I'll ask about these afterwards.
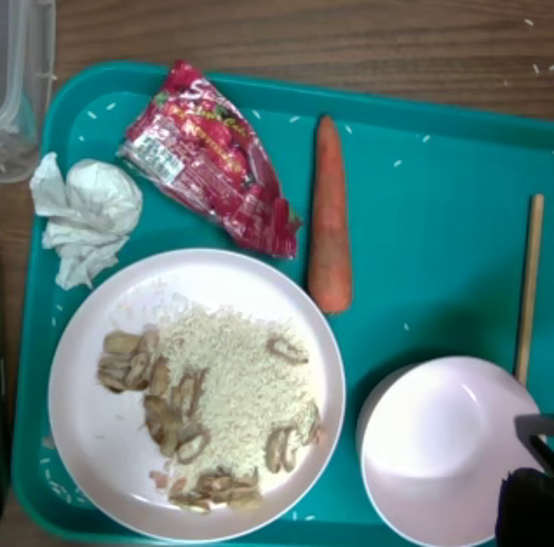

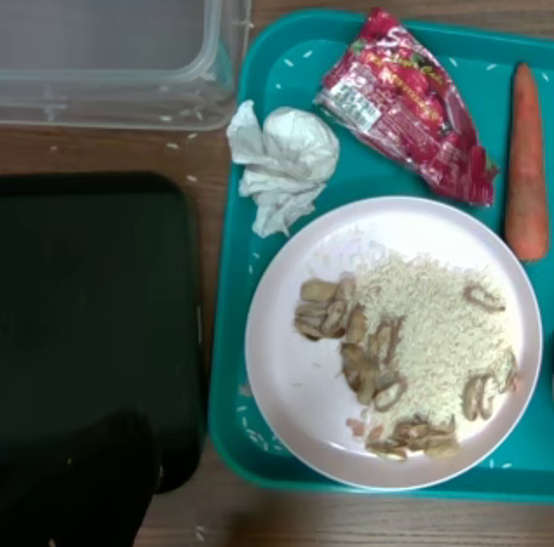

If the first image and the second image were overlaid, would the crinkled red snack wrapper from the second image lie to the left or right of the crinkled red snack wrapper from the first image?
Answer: Right.
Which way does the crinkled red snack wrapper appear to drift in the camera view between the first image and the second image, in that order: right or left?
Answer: Right.
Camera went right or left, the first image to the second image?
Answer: Left.
